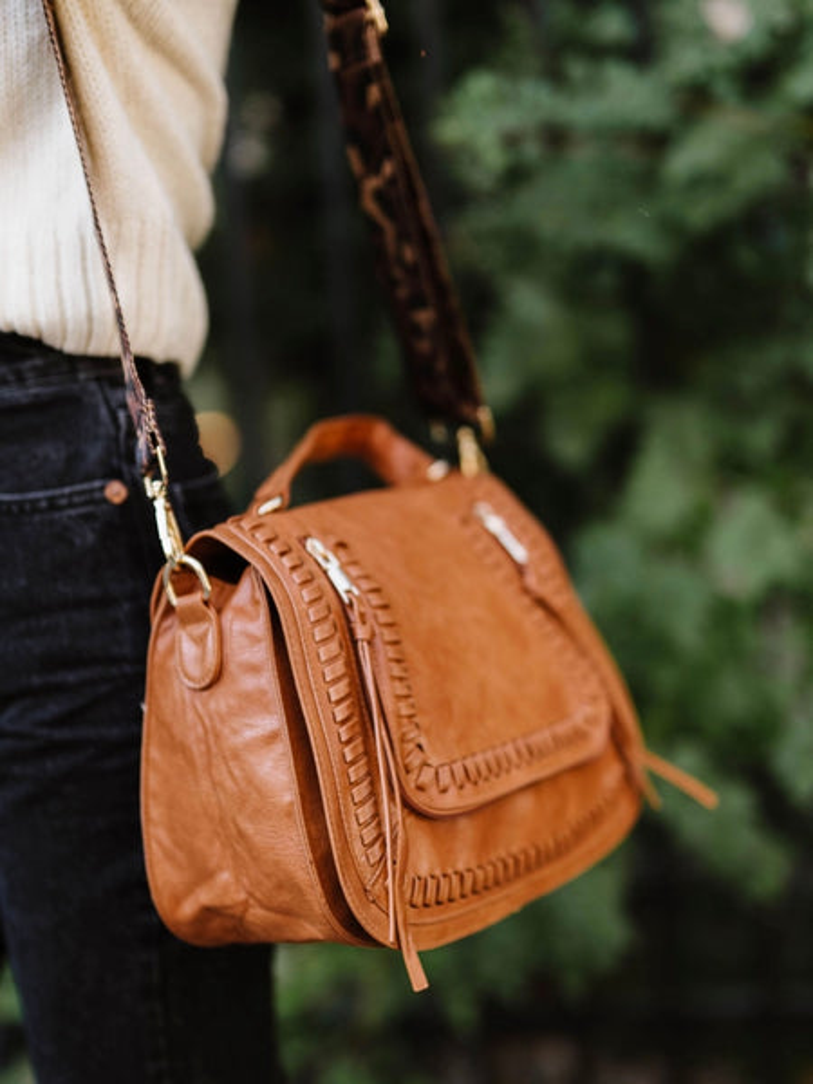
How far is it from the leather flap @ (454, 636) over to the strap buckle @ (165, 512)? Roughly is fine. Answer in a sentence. The straight-line distance between the leather flap @ (454, 636) and the strap buckle @ (165, 512) is 182 millimetres.
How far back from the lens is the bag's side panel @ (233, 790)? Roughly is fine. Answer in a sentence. The depth at the bag's side panel @ (233, 790) is 746 millimetres.
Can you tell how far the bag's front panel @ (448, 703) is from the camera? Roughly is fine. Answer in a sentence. The distance from the camera to the bag's front panel @ (448, 703) comes out to 806 millimetres.
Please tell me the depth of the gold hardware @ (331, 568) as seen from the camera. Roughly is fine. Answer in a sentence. The distance from the camera to the gold hardware @ (331, 568) is 778 millimetres.
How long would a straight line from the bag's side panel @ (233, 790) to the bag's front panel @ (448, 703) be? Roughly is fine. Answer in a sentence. The distance of the bag's side panel @ (233, 790) from the bag's front panel @ (448, 703) is about 130 millimetres.
